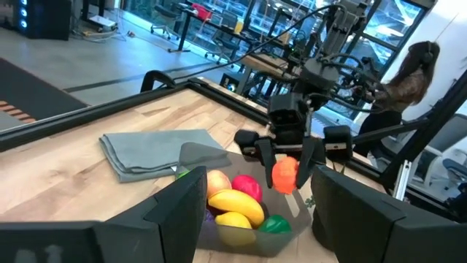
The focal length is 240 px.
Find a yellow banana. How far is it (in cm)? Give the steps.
Location: (235, 204)
Edge pixels: (214, 193), (264, 216)
Apparent span = sqrt((264 - 214)**2 + (216 - 193)**2) = 55 px
Real span ~ 8.4 cm
Distance from the camera = focal length * real span / apparent span = 240 * 8.4 / 55 = 36.7 cm
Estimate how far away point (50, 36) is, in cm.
291.2
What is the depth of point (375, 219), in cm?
6.2
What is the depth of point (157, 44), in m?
4.647
